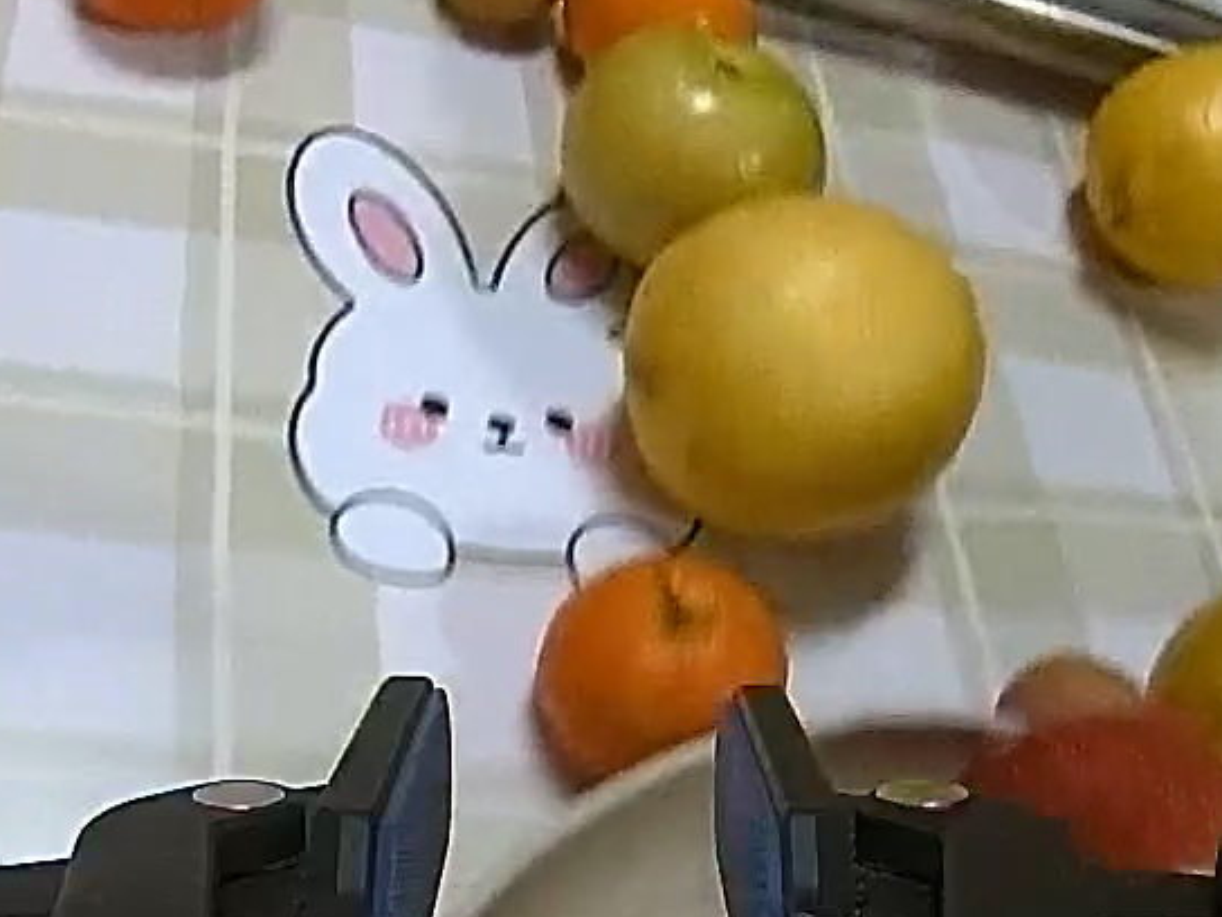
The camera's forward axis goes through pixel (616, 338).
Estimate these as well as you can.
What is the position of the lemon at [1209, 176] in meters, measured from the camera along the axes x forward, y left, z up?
0.338, -0.135, 0.029

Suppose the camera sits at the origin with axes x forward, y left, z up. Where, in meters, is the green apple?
0.286, -0.019, 0.032

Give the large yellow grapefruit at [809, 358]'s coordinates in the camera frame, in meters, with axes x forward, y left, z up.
0.248, -0.035, -0.007

